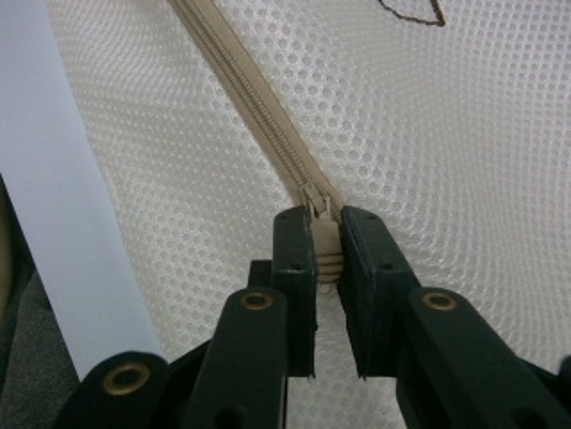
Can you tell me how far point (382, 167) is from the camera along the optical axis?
0.10 metres

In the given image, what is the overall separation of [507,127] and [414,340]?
120 millimetres

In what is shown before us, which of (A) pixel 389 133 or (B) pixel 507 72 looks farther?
(B) pixel 507 72

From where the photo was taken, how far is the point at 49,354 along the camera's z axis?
0.523 feet

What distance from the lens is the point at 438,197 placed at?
0.10 metres

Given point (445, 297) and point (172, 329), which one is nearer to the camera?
point (445, 297)

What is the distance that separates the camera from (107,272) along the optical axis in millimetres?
146

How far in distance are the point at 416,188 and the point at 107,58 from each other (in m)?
0.12

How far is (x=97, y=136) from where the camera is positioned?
145mm

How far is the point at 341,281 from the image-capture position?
91 mm

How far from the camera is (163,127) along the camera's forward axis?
120mm

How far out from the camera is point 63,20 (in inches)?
6.47

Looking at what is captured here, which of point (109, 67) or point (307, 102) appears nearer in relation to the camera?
point (307, 102)

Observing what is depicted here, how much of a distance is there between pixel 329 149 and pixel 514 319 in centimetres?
7.3

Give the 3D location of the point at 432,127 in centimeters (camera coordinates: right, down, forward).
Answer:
(4.5, -2.6, 11.7)

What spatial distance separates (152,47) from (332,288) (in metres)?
0.10

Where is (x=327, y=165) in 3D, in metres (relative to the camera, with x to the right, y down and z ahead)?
(0.011, -0.012, 0.098)

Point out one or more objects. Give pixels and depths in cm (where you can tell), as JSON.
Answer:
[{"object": "mesh", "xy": [491, 134]}, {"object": "zipper", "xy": [241, 93], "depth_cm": 10.0}]
